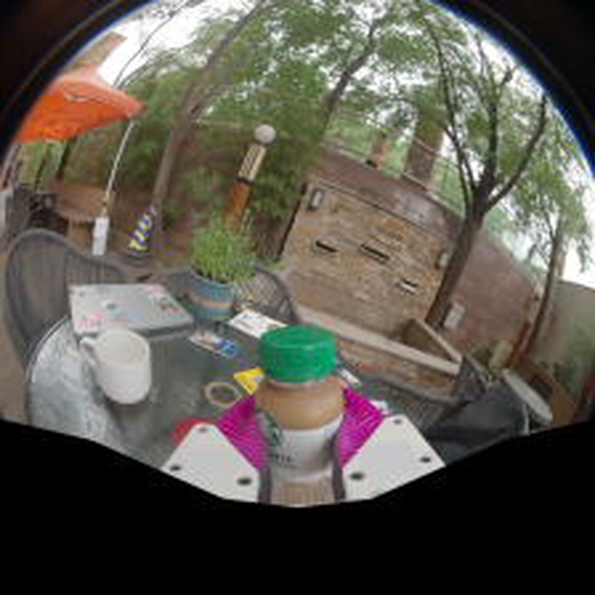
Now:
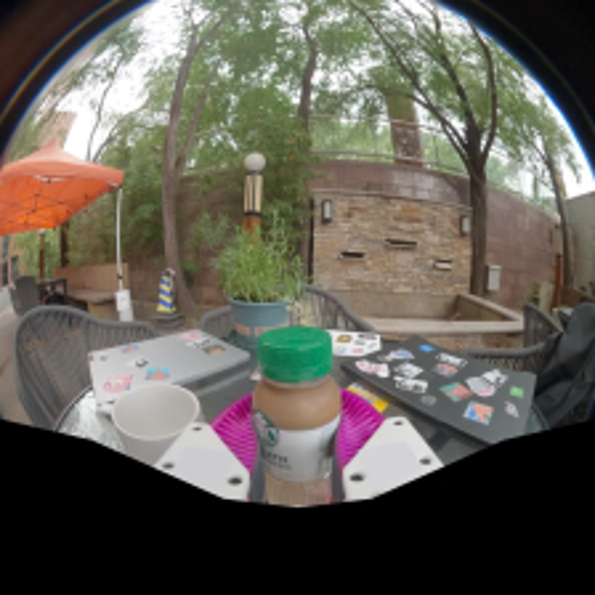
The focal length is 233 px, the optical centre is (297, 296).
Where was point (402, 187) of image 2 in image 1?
[396, 202]
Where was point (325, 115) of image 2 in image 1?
[352, 109]
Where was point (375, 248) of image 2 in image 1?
[348, 248]
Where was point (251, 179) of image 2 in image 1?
[255, 148]
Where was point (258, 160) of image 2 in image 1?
[268, 134]
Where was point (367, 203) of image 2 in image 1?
[357, 205]
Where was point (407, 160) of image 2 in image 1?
[413, 181]
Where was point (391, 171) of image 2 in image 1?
[392, 184]
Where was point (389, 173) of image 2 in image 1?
[388, 186]
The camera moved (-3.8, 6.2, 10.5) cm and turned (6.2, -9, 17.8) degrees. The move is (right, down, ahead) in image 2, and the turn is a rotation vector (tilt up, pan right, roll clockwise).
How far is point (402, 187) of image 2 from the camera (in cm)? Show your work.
Match in image 1: (396, 202)
Lens distortion: too large to triangulate
Estimated depth ≈ 299.5 cm
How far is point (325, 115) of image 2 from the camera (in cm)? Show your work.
Match in image 1: (352, 109)
Lens distortion: too large to triangulate
Estimated depth ≈ 287.6 cm
